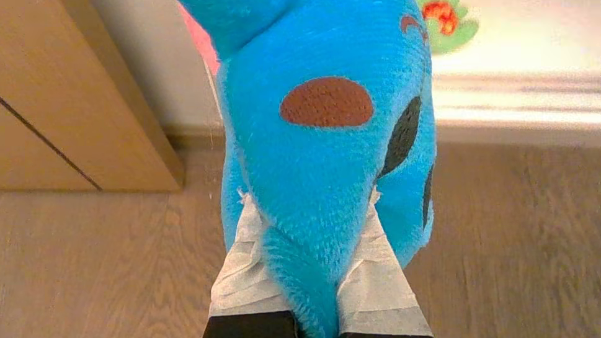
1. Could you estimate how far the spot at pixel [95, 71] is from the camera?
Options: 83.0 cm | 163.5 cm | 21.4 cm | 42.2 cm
42.2 cm
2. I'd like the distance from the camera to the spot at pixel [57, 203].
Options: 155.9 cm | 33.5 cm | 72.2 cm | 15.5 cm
72.2 cm
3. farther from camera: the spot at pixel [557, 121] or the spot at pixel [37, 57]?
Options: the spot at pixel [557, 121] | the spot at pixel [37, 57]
the spot at pixel [557, 121]
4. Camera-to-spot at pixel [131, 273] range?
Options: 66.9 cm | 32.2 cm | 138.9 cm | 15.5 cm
66.9 cm
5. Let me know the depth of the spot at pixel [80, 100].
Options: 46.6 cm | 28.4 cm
46.6 cm
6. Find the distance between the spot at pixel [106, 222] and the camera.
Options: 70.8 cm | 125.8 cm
70.8 cm
